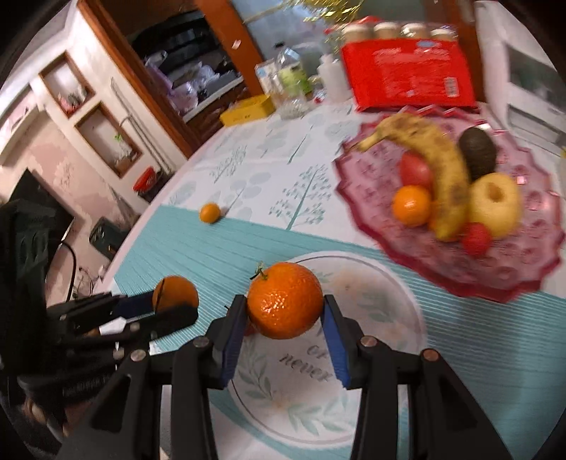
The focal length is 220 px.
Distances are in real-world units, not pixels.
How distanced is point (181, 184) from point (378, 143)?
472 mm

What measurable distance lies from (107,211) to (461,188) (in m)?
1.909

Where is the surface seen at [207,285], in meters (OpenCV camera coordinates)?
(-0.105, 0.057, 0.279)

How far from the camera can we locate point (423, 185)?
0.579 ft

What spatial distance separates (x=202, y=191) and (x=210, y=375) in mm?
424

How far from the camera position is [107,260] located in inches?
47.91

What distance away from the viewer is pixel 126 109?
95.9 cm

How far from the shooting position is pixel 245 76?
621mm

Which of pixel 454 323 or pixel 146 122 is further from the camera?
pixel 146 122

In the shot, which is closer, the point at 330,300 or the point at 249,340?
the point at 330,300

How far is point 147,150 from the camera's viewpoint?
4.268ft

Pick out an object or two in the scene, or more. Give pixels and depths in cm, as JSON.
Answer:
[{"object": "green stem", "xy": [263, 275], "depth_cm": 11.5}, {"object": "pink fruit dish", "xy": [371, 184], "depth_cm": 21.6}, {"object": "plate", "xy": [389, 318], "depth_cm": 17.2}]

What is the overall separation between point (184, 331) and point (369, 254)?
0.247 metres

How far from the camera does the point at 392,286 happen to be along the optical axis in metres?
0.188

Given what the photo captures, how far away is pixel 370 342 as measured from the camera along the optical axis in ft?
0.255

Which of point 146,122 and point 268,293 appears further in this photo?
point 146,122

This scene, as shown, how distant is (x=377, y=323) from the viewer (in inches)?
6.88

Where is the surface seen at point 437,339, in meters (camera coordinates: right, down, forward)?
(0.136, 0.085, 0.142)
